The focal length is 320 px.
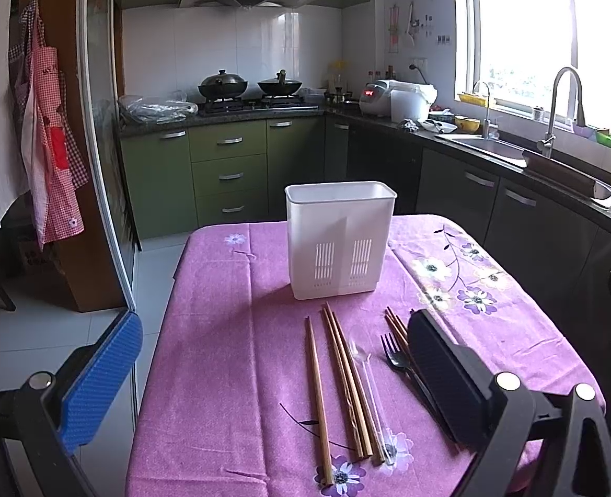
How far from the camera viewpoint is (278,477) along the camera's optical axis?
0.250m

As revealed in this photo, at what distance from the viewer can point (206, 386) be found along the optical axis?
13.31 inches

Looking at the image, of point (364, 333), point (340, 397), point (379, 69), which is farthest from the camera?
point (379, 69)

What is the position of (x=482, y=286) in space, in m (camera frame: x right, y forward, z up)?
(0.317, 0.510, -0.073)

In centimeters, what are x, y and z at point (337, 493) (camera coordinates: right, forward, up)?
(3.6, 23.6, -23.0)

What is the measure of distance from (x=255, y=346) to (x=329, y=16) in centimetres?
268.7

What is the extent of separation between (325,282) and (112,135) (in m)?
1.614

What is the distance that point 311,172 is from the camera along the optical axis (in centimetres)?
212.4

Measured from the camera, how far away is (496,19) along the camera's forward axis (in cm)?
126.2

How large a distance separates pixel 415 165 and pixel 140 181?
1522mm

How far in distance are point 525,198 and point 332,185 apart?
802 millimetres

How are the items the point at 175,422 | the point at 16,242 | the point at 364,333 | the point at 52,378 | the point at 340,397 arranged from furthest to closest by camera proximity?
1. the point at 16,242
2. the point at 364,333
3. the point at 340,397
4. the point at 175,422
5. the point at 52,378

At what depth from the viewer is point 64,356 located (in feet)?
3.654

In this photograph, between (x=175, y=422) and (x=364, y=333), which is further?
(x=364, y=333)

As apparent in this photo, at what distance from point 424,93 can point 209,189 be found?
1371mm

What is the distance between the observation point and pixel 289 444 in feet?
0.930

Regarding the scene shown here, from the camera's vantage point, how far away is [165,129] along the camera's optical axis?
162.5cm

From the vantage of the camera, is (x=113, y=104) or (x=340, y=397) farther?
(x=113, y=104)

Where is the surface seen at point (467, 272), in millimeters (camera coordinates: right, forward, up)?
(304, 548, -49)

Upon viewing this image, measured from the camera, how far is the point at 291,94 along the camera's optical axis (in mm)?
2075

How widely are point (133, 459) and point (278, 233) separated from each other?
0.504 meters

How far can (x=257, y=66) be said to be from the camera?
6.981 feet

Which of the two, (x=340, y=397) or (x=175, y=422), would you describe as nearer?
(x=175, y=422)
